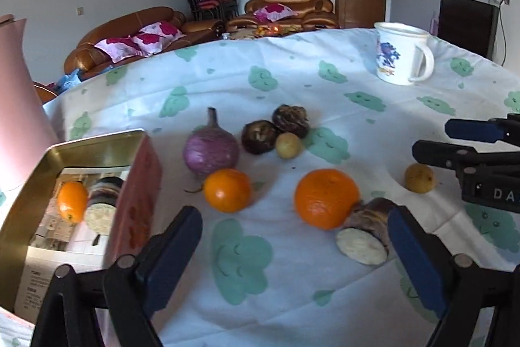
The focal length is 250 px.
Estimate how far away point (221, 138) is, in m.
0.209
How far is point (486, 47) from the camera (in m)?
1.084
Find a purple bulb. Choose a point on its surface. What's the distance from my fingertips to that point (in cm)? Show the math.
Where the fingertips would meet: pixel (293, 205), depth ≈ 13.1 cm
Purple bulb: pixel (211, 148), depth ≈ 20.2 cm
Forward = object depth - fingertip depth = 20.2 - 13.1 = 7.1 cm
Right of the fingertips ≈ -6.8 cm
Down from the fingertips ≈ -2.7 cm
Total distance = sqrt(forward^2 + right^2 + down^2) = sqrt(7.1^2 + (-6.8)^2 + (-2.7)^2) = 10.2 cm
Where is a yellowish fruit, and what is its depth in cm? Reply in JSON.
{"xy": [288, 145], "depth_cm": 23.8}
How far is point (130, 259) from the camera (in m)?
0.066
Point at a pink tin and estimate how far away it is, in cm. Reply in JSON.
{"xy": [135, 188], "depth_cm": 16.5}
